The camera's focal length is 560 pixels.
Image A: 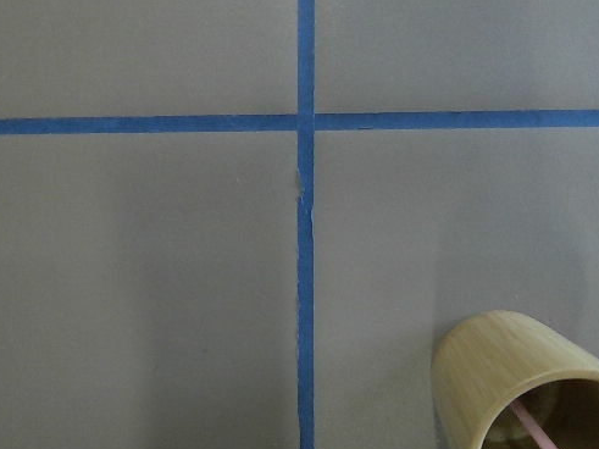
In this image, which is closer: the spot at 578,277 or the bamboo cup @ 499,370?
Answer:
the bamboo cup @ 499,370
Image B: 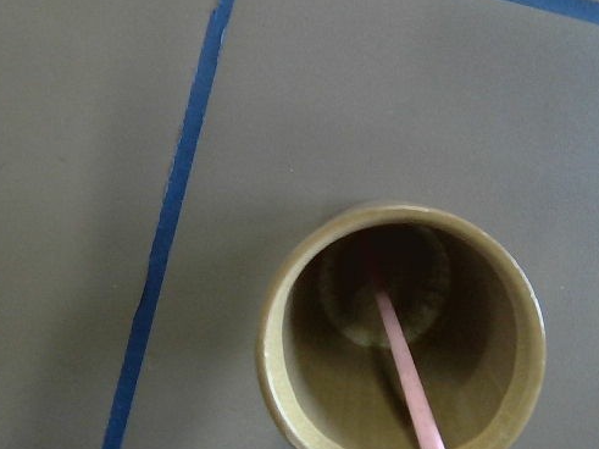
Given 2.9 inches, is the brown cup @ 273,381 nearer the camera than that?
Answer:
no
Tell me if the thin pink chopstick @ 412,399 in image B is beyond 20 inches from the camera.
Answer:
no
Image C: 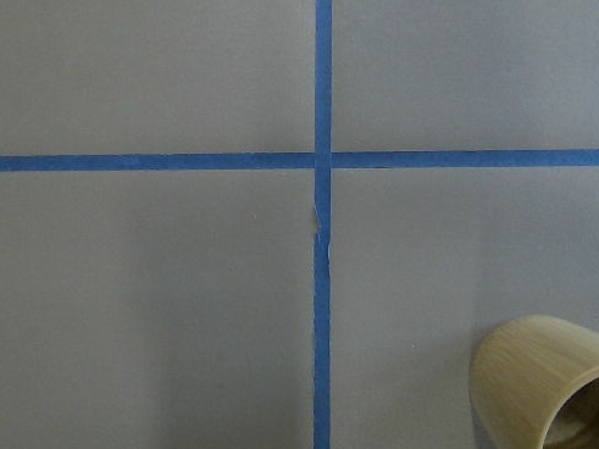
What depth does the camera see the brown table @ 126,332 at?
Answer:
about 14.2 inches
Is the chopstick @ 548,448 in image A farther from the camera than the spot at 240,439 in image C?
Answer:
no
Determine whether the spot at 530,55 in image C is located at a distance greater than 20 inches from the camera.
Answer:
no
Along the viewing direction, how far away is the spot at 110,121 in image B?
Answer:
about 11.8 inches
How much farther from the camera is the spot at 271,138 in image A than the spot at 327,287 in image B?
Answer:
2.3 inches
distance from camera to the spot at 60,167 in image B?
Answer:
about 11.9 inches
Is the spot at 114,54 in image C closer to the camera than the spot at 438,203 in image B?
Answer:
no
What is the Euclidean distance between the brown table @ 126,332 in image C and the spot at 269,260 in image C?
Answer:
about 3.9 inches
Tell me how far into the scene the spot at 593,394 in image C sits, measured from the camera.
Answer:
about 12.6 inches
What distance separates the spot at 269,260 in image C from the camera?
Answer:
about 13.8 inches
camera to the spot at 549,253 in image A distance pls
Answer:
about 12.9 inches
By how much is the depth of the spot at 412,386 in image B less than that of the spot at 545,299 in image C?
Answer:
5.8 inches
